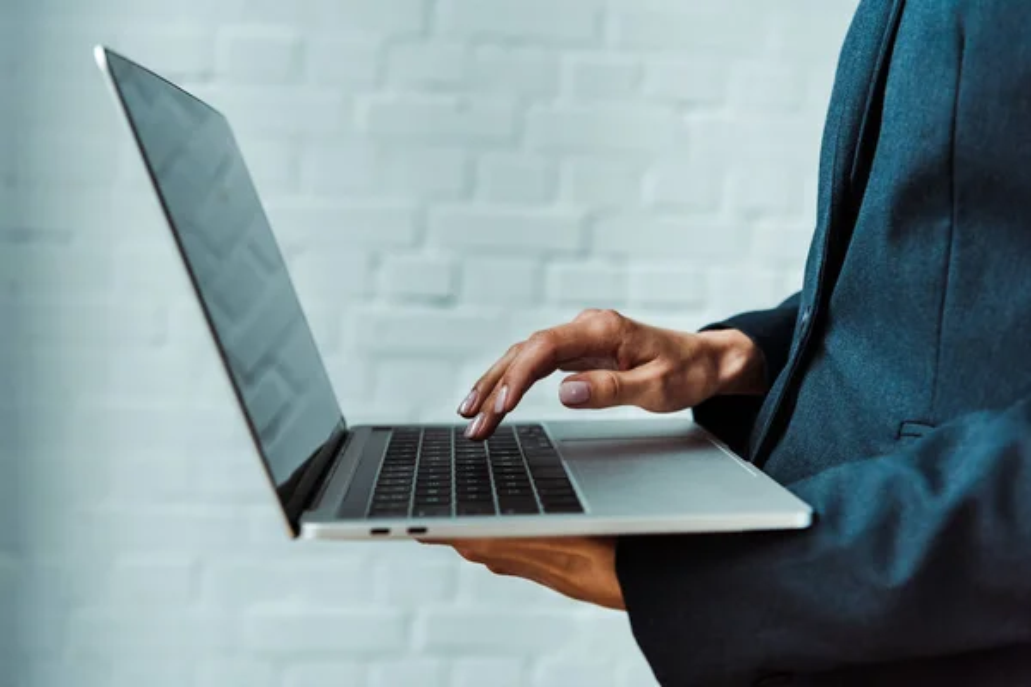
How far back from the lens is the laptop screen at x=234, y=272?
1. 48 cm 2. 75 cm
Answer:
2
